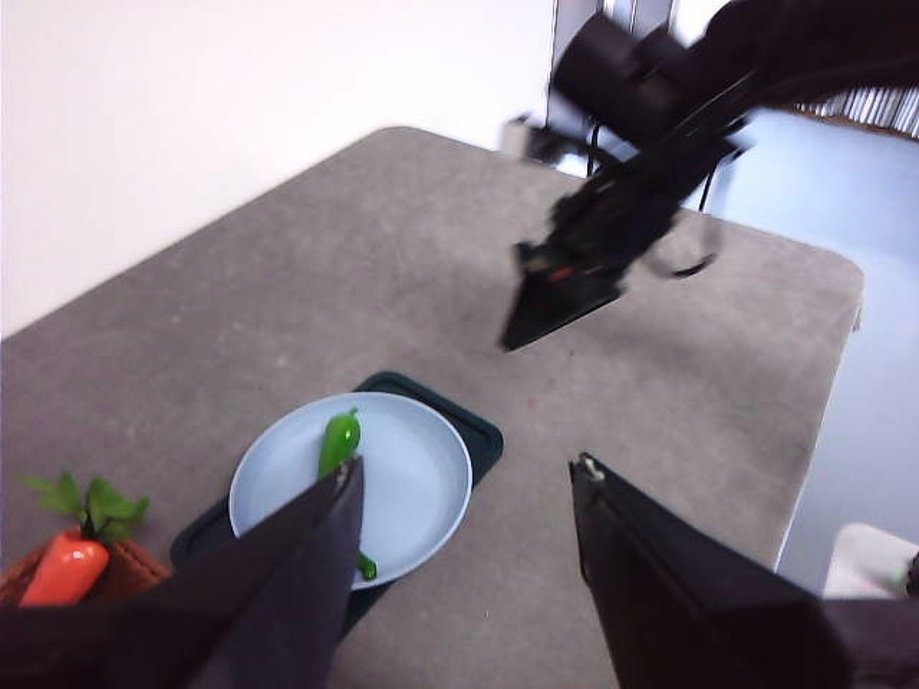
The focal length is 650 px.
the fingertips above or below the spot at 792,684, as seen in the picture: above
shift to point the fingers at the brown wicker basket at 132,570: 9.3 inches to the left / 9.4 inches down
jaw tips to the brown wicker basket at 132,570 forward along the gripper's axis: 10.3 inches
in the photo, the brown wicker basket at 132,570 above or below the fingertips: below
